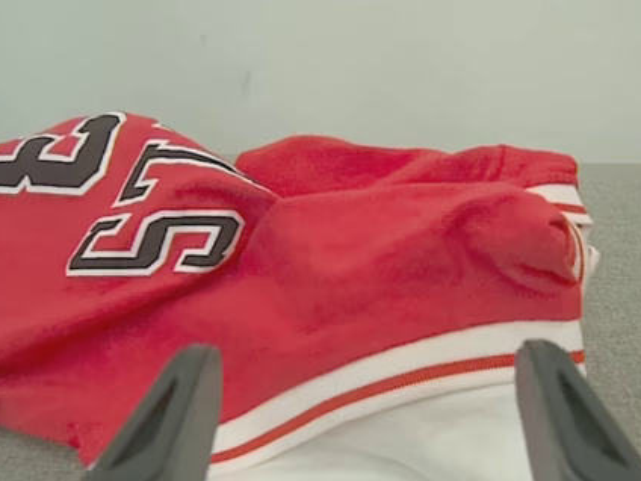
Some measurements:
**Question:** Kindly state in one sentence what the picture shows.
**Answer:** The picture shows a rumpled red and white piece of clothing resting on a grey surface, with two gripper fingers in the foreground.

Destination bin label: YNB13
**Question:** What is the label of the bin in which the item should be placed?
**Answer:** The destination bin label is YNB13.

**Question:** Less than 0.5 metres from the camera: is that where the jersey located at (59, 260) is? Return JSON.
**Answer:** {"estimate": true}

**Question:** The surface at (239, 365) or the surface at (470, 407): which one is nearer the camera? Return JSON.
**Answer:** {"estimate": "surface at (470, 407)"}

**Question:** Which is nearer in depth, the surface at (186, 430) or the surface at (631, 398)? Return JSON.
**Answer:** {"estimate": "surface at (186, 430)"}

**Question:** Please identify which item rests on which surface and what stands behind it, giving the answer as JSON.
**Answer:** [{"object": "red and white garment", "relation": "on", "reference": "grey surface"}, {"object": "pale wall", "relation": "behind", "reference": "red and white garment"}]

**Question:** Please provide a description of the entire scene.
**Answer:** A crumpled red garment with white sections, a darker red stripe and black lettering outlined in white lies on a grey surface. A plain, pale wall stands behind it. Two dark gripper fingers, somewhat blurred, reach into the view from the bottom edge.

